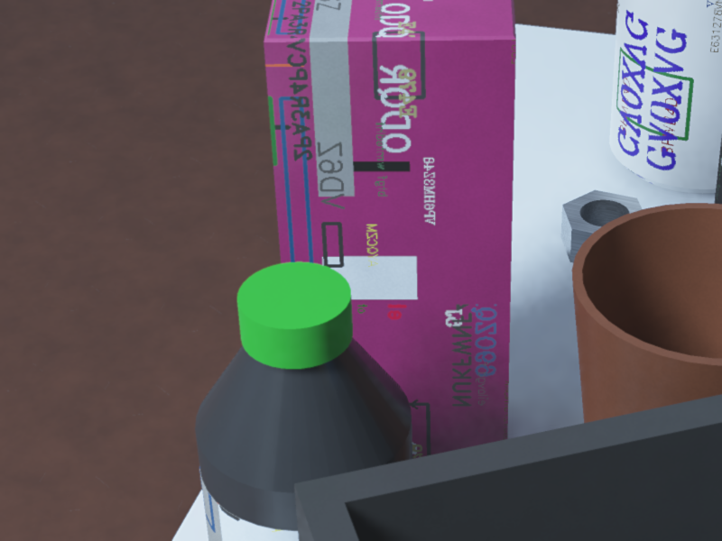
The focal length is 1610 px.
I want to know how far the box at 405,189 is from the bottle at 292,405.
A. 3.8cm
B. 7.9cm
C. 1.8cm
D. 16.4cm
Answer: B
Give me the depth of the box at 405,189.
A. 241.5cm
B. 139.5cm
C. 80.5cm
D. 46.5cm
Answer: D
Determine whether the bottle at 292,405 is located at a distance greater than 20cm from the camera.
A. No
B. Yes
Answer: B
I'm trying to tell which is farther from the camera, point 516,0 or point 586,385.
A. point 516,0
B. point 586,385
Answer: A
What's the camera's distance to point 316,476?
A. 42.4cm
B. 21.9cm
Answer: A
